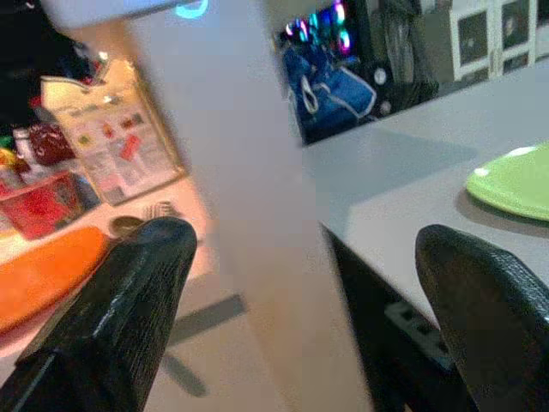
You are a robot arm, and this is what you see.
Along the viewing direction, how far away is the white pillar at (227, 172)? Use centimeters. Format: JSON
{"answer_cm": 27.2}
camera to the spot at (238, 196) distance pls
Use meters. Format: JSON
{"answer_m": 0.281}
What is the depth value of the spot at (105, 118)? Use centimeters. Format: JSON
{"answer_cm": 53.9}
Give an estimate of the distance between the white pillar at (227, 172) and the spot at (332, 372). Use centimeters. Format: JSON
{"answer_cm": 25.7}
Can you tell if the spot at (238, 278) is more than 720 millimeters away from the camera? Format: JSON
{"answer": false}
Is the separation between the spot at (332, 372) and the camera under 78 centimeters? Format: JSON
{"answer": true}
